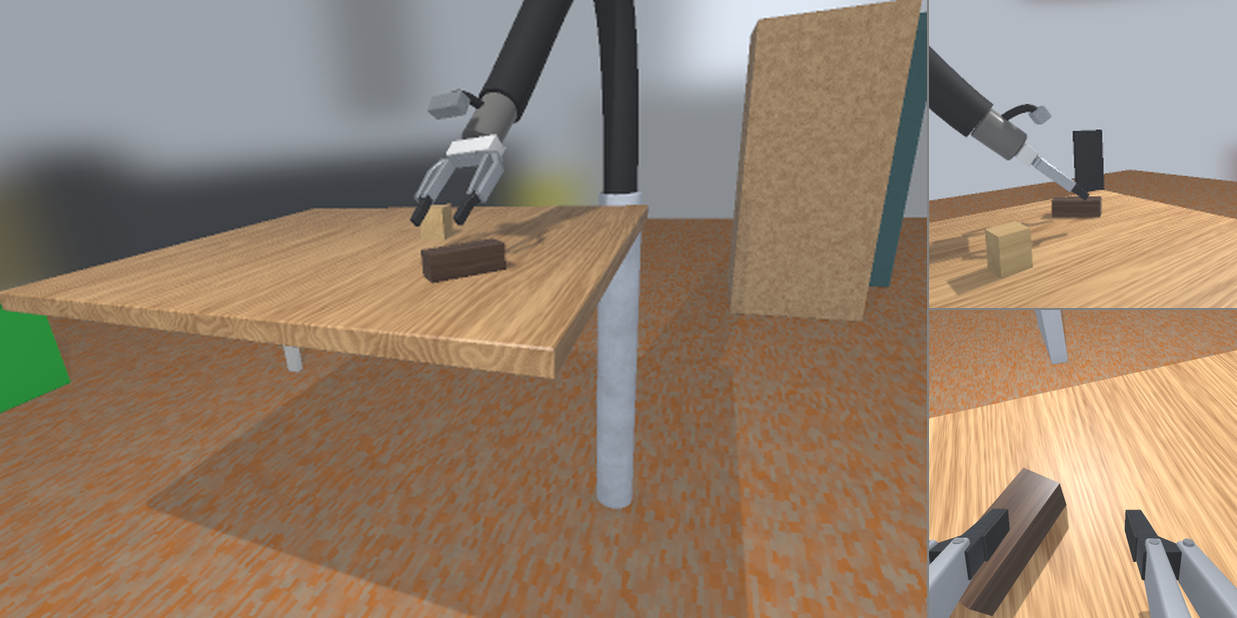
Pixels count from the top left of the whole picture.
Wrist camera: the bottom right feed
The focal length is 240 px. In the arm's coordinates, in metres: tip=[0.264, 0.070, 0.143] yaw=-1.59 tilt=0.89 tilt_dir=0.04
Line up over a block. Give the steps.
Block: at (1024, 537)
Where the gripper would land if lowered vertically: (1078, 553)
Error right in the image ~ -0.036 m
Error up in the image ~ 0.002 m
Image right, in the arm's axes = (cos(yaw), sin(yaw)) = (cos(-1.59), sin(-1.59)) = (-0.019, -1.000)
Image up, in the arm's axes = (-sin(yaw), cos(yaw)) = (1.000, -0.019)
Move = error right * image right + error up * image up = -0.036 * (-0.019, -1.000) + 0.002 * (1.000, -0.019) = (0.003, 0.036) m
New position = tip + move = (0.264, 0.070) + (0.003, 0.036) = (0.267, 0.106) m
Length of the move = sqrt(0.003**2 + 0.036**2) = 0.036 m
Lined up to begin with (within 0.02 m)? 0.036 >= 0.02, so no
